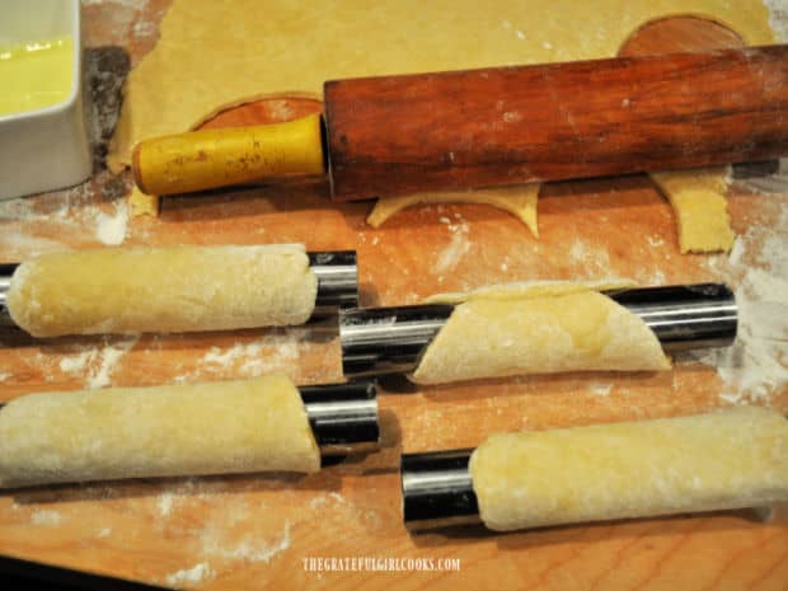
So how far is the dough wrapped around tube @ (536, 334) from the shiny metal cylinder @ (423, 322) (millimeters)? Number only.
41

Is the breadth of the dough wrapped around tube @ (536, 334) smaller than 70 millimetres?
Yes.

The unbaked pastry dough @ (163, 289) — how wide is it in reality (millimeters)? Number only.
31

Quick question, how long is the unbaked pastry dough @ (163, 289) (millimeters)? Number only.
112

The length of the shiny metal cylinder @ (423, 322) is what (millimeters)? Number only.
142

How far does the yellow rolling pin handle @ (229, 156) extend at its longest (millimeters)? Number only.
73

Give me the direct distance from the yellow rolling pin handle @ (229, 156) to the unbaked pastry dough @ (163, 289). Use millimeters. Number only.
60

